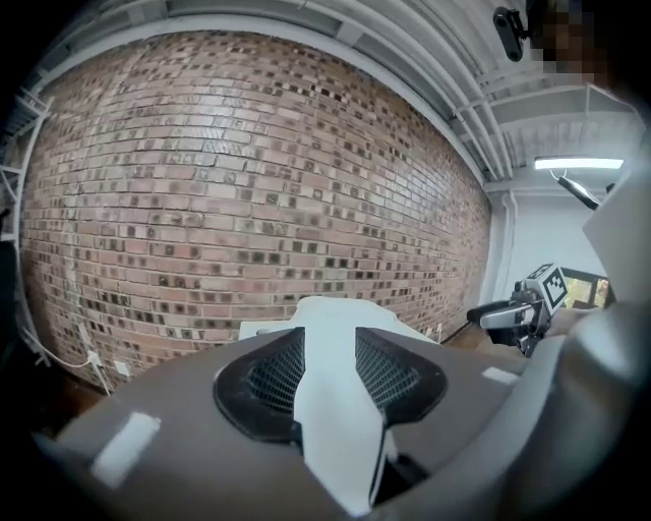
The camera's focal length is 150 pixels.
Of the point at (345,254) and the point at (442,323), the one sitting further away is the point at (442,323).
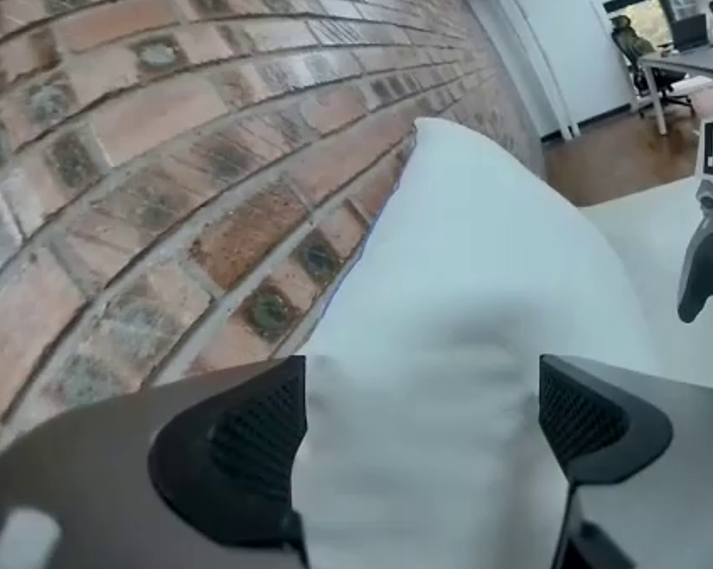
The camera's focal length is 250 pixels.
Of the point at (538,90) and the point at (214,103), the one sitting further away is the point at (538,90).
